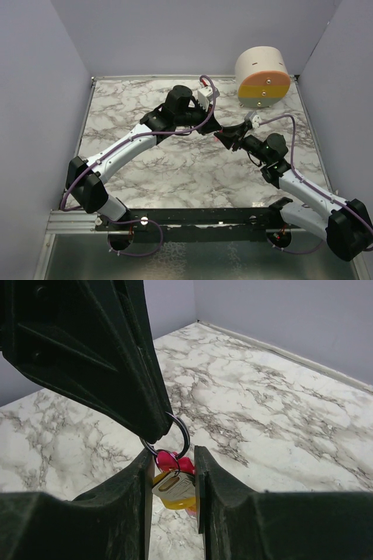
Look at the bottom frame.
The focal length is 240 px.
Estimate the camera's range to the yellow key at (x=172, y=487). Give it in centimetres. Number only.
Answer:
13.6
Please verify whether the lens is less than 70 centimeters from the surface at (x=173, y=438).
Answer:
yes
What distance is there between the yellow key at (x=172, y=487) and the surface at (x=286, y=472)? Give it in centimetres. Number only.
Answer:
30.9
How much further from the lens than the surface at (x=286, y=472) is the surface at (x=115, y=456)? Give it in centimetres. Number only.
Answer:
6.3
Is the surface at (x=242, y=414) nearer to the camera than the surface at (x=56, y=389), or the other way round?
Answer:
surface at (x=56, y=389)
